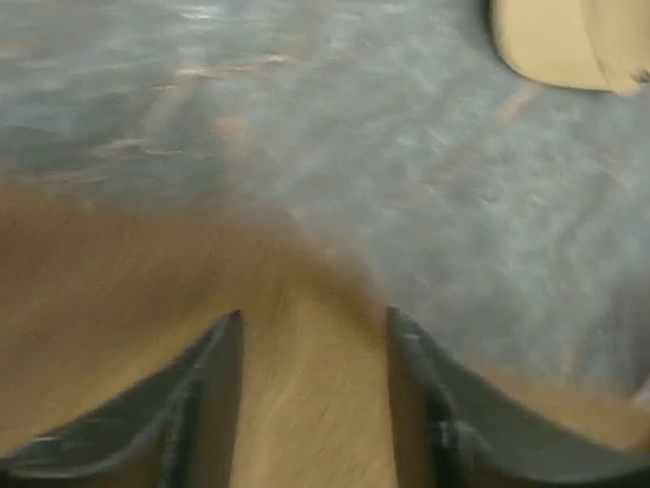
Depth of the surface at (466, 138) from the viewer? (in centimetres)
35.1 cm.
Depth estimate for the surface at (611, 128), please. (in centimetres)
45.0 cm.
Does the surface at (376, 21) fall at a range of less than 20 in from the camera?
Yes.
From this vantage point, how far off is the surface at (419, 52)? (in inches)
12.9 in.
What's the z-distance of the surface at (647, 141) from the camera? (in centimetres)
48.5 cm.
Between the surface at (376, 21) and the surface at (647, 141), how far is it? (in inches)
11.2 in.
